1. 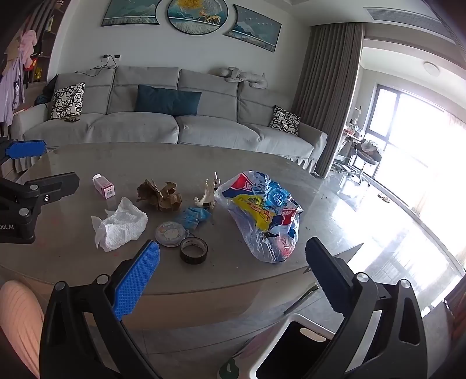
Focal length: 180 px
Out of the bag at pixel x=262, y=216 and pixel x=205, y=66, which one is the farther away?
Pixel x=205, y=66
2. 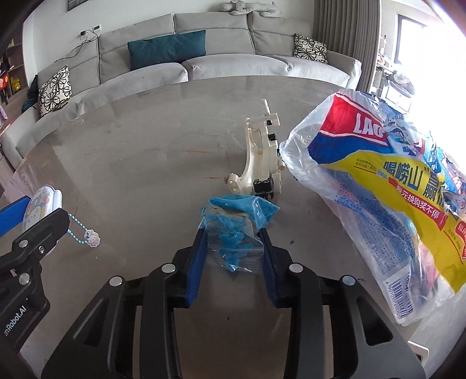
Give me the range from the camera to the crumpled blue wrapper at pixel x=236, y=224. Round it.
0.1 m
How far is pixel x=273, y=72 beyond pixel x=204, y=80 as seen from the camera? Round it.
0.6 m
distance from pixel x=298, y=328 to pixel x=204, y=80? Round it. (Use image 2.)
0.6 m
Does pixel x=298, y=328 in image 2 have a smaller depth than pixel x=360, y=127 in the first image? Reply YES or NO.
YES
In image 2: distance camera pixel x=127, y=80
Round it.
0.8 m
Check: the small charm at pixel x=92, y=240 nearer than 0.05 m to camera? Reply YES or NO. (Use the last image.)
NO
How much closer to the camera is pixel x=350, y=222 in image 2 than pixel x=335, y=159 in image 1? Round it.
3.0 m
